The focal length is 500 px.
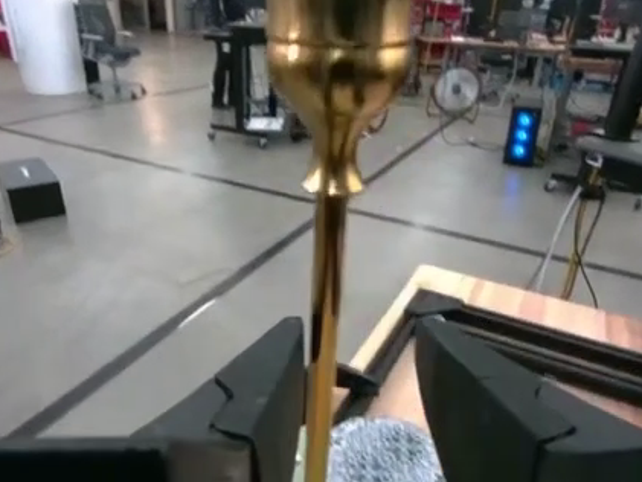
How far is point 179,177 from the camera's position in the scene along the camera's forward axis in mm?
3451

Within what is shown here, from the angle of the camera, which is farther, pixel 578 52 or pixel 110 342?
pixel 578 52

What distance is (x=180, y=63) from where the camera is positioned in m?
6.271

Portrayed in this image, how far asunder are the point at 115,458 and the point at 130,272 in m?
2.473

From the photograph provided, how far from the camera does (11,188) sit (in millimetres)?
2724

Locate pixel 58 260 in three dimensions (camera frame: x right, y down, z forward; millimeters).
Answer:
(-1306, 95, 2429)

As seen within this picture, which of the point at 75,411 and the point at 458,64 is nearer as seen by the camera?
the point at 75,411

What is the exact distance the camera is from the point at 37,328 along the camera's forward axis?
1941mm

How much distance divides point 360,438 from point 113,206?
121.03 inches

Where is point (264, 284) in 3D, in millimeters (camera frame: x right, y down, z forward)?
(-260, 200, 2266)

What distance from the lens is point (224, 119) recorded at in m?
4.461

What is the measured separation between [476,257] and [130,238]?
183.6cm

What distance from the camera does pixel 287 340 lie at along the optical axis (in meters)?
0.090

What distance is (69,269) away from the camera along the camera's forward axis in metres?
2.355

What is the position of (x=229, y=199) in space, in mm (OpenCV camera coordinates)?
(-582, -265, 3137)

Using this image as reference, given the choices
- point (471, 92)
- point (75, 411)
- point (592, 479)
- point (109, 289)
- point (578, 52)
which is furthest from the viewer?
point (471, 92)

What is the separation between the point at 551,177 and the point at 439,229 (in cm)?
127.1

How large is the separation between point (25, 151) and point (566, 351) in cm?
421.0

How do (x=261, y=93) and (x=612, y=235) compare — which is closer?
(x=612, y=235)

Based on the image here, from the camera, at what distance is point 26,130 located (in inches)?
171.00

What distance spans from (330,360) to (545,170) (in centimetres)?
418.1

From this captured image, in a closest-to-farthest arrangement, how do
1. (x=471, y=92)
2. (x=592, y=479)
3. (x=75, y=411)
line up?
1. (x=592, y=479)
2. (x=75, y=411)
3. (x=471, y=92)

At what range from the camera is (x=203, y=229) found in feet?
9.032
